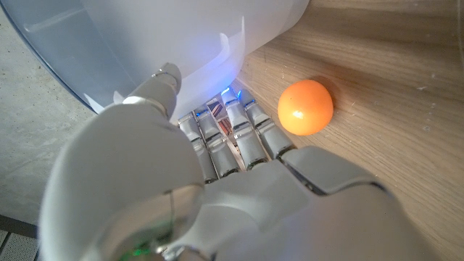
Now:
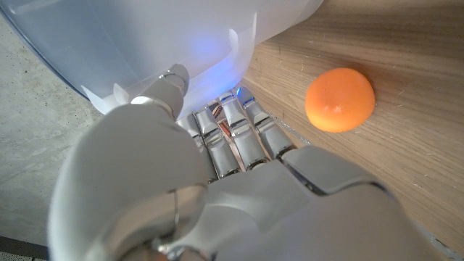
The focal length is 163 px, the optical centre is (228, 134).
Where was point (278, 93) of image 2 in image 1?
[266, 97]
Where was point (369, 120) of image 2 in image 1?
[334, 126]
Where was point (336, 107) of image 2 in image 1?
[299, 114]
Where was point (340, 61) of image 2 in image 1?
[310, 73]
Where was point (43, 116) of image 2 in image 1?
[54, 109]
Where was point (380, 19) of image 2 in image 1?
[334, 41]
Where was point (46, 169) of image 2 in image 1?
[56, 158]
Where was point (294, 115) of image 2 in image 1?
hidden
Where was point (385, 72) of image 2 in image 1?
[341, 86]
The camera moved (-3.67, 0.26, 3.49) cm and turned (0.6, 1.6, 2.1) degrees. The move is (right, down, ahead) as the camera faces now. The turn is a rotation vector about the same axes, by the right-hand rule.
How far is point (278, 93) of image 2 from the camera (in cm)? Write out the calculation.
Match in image 1: (266, 97)
Lens distortion: small
Corrected for the turn = (266, 97) rotated by (-0.6, -1.6, -2.1) degrees = (260, 98)
Shift in x = 260 − 278 = -18 px
Pixels from centre = 260 − 228 = 32 px
Depth = (focal length × move right − pixels from centre × move ahead) / shift = (163 × (-3.67) − 32 × 3.49) / (-18) = (-598.21 − 111.68) / (-18) = -709.89 / (-18) = 39.4 cm
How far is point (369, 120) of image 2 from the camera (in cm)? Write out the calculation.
Match in image 1: (334, 126)
Lens distortion: small
Corrected for the turn = (334, 126) rotated by (-0.6, -1.6, -2.1) degrees = (327, 124)
Shift in x = 327 − 369 = -42 px
Pixels from centre = 327 − 228 = 99 px
Depth = (focal length × move right − pixels from centre × move ahead) / shift = (163 × (-3.67) − 99 × 3.49) / (-42) = (-598.21 − 345.51) / (-42) = -943.72 / (-42) = 22.5 cm
